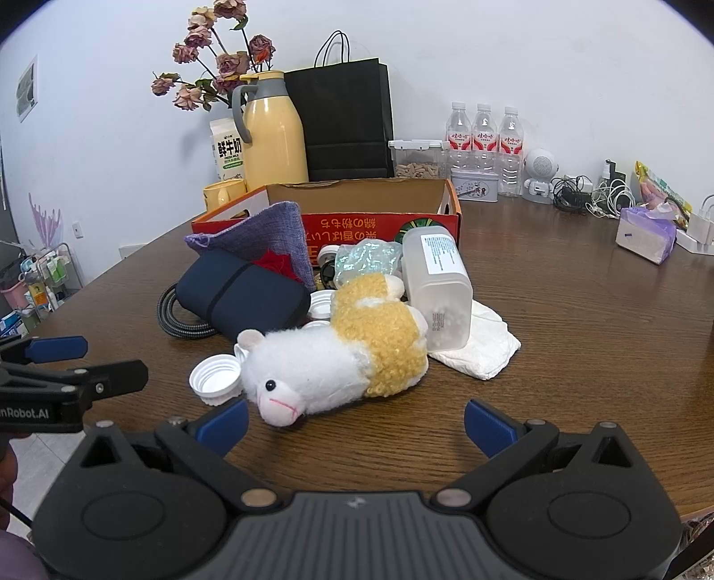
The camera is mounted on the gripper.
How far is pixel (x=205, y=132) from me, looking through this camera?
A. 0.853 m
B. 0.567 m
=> A
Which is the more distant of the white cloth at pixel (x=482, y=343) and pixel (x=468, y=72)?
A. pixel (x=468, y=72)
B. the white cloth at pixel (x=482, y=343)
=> A
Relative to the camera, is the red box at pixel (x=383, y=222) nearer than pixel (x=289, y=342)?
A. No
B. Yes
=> A
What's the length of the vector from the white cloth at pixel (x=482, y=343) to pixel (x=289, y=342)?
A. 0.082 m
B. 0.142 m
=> B
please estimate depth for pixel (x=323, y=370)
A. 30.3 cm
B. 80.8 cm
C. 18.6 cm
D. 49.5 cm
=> C
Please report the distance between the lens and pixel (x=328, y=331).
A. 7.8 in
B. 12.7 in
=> A
